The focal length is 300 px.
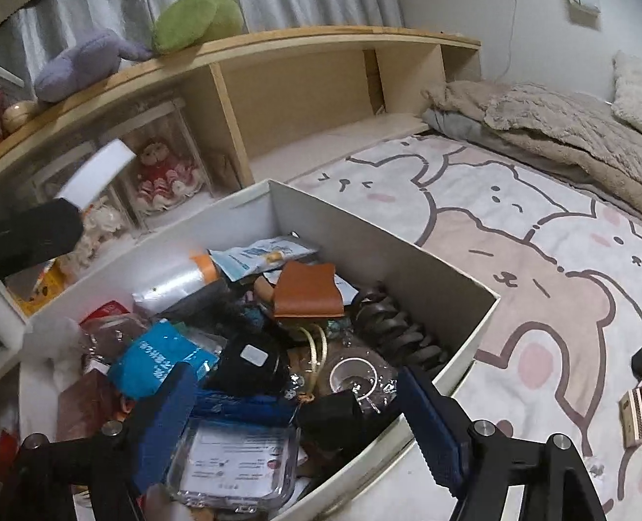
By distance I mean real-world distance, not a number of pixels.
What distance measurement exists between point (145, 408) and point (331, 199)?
458 mm

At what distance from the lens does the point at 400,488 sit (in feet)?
0.558

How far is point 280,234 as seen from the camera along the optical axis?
357 millimetres

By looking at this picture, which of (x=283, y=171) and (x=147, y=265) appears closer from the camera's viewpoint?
(x=147, y=265)

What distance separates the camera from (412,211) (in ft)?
1.517

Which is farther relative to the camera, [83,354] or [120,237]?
[120,237]

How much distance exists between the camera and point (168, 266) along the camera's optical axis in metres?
0.280

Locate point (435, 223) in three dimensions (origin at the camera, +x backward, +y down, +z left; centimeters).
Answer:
(-43.3, -5.7, -17.3)

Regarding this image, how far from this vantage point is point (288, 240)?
1.076 ft

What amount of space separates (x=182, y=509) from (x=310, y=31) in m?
0.654

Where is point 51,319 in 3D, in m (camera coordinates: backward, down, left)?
(-0.201, 0.051, 0.259)

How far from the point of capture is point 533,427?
0.607 feet

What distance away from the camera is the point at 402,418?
116mm

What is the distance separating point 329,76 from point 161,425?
3.119ft

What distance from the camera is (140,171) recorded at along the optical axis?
1.589 ft

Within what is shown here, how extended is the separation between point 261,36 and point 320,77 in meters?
0.431

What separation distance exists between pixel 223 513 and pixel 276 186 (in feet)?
0.968

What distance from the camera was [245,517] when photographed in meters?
0.107

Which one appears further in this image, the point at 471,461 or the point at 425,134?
the point at 425,134

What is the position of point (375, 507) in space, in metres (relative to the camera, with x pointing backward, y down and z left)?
(-0.160, 0.173, -0.043)

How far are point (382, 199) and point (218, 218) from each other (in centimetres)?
29.3

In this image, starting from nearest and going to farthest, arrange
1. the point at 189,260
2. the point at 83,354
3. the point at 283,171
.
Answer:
the point at 83,354 → the point at 189,260 → the point at 283,171

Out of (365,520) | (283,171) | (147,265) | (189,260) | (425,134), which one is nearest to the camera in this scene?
(365,520)
